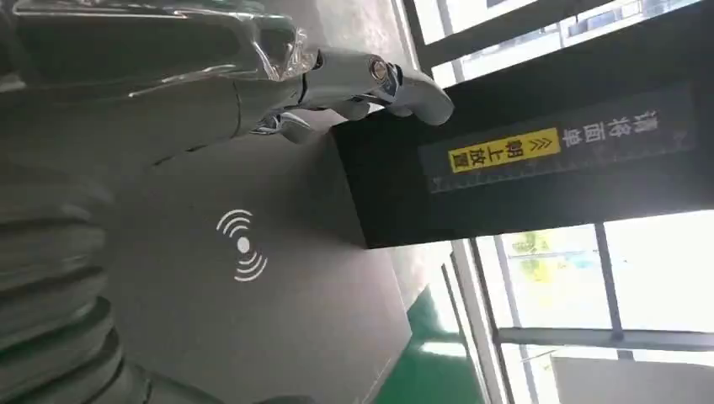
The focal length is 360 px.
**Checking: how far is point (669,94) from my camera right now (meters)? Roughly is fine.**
0.26 meters

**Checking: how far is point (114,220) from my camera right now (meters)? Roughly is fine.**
0.19 meters

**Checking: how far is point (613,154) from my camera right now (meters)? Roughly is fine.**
0.28 meters

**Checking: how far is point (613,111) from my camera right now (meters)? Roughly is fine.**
0.27 meters

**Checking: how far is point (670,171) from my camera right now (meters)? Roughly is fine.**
0.27 meters

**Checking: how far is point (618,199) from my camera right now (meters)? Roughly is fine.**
0.29 meters

